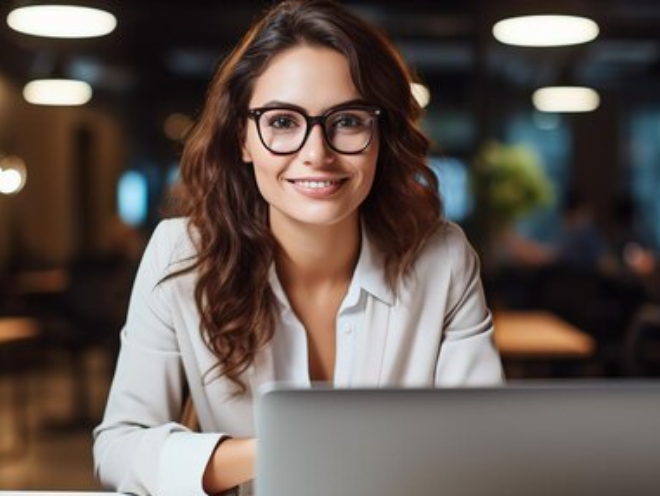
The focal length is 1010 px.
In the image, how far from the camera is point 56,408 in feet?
18.9

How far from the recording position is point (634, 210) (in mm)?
5538

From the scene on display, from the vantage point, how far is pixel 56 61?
5.53m

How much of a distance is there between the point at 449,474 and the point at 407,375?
0.86 m

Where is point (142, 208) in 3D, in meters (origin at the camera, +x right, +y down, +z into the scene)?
(-1.03, -0.22, 5.58)

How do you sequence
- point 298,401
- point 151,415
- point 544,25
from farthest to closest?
1. point 544,25
2. point 151,415
3. point 298,401

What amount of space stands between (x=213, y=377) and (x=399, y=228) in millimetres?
455

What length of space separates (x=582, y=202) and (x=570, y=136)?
1.20 ft

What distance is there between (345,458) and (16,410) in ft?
16.7

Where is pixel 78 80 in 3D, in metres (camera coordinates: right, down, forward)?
(-1.39, -0.92, 5.57)

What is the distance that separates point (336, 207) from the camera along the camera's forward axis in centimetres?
174

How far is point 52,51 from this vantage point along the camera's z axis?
18.1 feet

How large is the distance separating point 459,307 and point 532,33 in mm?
3689

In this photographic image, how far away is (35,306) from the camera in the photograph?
5655 mm

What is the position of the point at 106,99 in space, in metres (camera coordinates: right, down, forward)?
(-1.24, -0.82, 5.59)

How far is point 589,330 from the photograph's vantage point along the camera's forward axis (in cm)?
563

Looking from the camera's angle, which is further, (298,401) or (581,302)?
(581,302)

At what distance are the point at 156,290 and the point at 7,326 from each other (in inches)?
160

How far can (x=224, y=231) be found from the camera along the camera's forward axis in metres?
1.90

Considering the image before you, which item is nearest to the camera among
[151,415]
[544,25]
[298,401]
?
[298,401]

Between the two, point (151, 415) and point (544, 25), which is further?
point (544, 25)

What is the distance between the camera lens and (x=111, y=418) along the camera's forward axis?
5.83 feet

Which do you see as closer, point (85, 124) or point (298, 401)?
point (298, 401)
